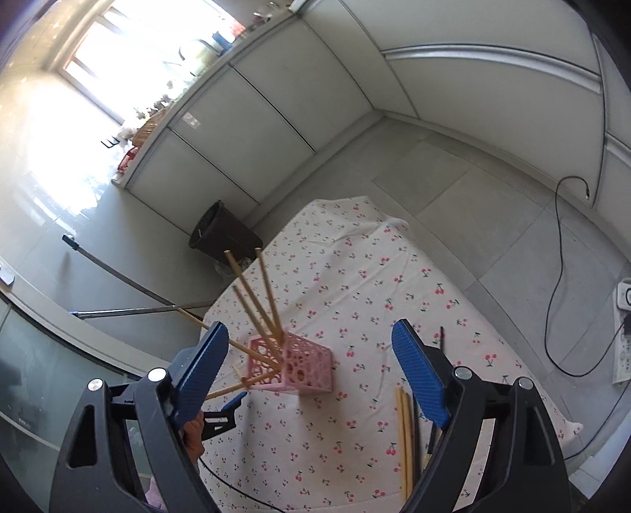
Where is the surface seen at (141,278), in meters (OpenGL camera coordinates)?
(-0.665, -0.067, -0.781)

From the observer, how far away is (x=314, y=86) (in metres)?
0.940

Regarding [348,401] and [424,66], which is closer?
[348,401]

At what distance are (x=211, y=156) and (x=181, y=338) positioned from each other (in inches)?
32.57

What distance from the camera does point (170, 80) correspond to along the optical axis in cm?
108.3

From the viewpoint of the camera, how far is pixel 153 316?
723mm

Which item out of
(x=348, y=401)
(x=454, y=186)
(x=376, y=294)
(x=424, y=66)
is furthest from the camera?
(x=454, y=186)

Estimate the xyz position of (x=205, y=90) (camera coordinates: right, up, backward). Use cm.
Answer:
(-47.3, 76.1, -81.4)

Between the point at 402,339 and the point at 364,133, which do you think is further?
the point at 364,133

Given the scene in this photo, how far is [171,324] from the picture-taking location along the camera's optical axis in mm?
771

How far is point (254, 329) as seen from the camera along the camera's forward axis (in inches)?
18.76

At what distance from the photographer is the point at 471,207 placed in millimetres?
581

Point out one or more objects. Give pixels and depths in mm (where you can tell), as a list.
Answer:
- power strip (625, 339)
- cherry-print tablecloth (355, 276): 398 mm
- cable (560, 276)
- dark bin (221, 233): 1002 mm
- mop handle (131, 283): 637 mm
- pink perforated holder (294, 365): 277 mm

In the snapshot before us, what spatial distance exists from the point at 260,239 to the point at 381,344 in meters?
0.990

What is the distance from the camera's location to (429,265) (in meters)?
0.324

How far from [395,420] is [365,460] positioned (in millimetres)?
68

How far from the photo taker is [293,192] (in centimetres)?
129.0

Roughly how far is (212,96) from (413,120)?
0.904 meters
